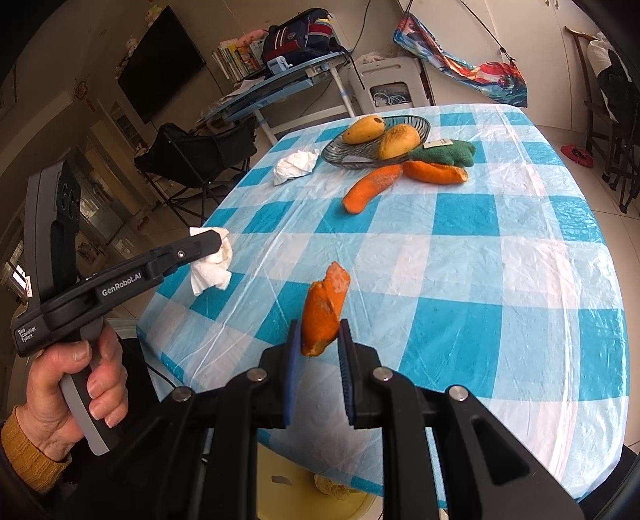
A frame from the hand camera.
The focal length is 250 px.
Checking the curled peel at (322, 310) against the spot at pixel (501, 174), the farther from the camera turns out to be the spot at pixel (501, 174).
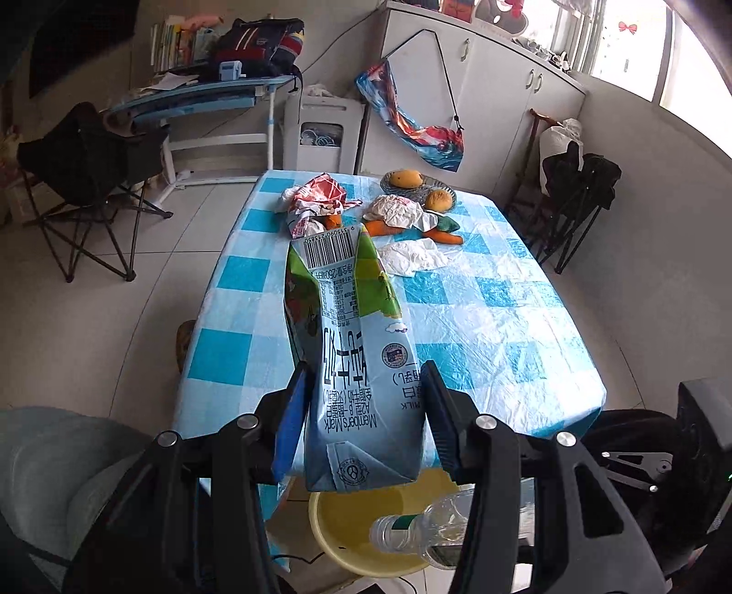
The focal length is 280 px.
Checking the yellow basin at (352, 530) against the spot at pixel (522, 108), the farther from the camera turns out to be the spot at pixel (522, 108).
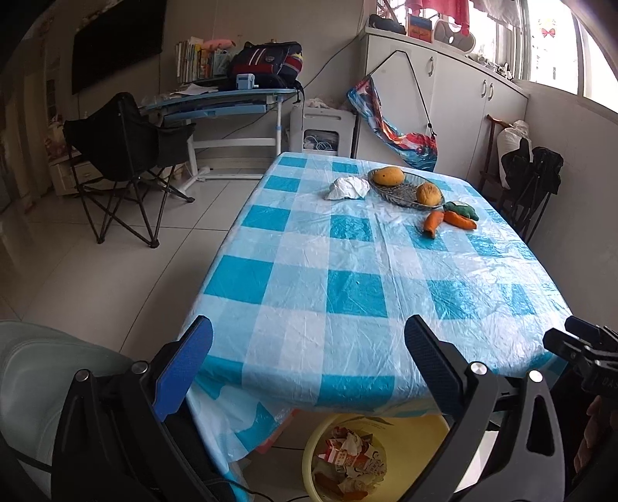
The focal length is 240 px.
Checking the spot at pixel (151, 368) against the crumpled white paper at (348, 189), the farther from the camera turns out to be the crumpled white paper at (348, 189).
